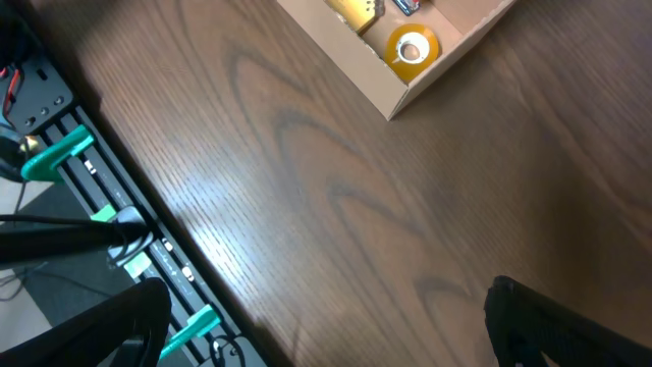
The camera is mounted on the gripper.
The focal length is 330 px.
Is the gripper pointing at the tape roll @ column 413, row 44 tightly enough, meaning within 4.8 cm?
no
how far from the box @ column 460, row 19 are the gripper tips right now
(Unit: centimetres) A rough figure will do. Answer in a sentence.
The distance separating the box @ column 460, row 19 from the fingertips is 38 cm.
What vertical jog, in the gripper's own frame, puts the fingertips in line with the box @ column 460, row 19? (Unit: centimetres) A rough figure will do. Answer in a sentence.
The gripper's vertical error to the box @ column 460, row 19, expressed in its own frame, is 8 cm up.
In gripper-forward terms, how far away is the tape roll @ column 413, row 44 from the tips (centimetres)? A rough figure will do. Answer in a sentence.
The approach-axis offset between the TCP and the tape roll @ column 413, row 44 is 32 cm.
